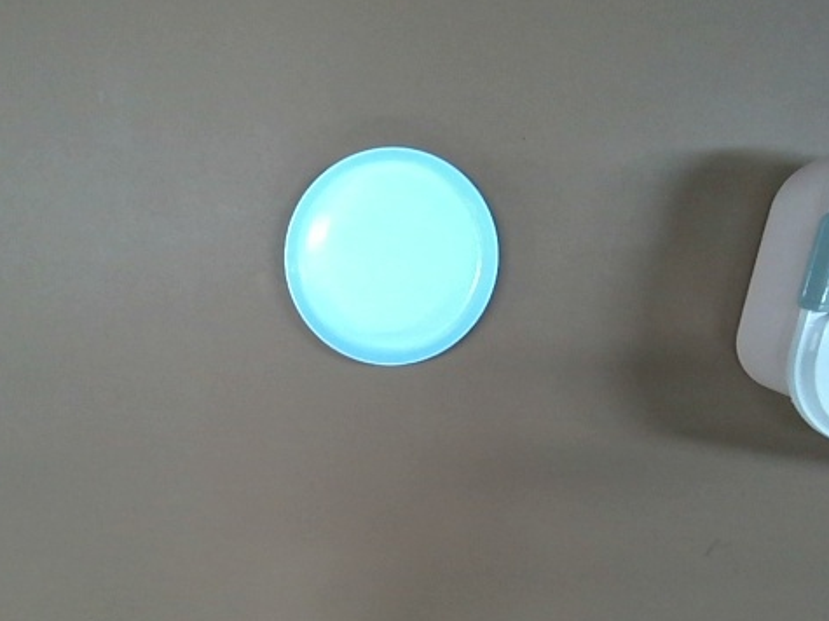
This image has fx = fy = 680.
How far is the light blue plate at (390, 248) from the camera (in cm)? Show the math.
True size: about 18.4 cm
Edges: (391, 149), (391, 363)
Size in pixels = 363 - 149 = 214 px
Depth = focal length * true size / size in pixels = 680 * 18.4 / 214 = 58.5 cm
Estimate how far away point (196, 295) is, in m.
0.619
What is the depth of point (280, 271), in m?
0.612
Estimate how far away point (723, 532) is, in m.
0.647
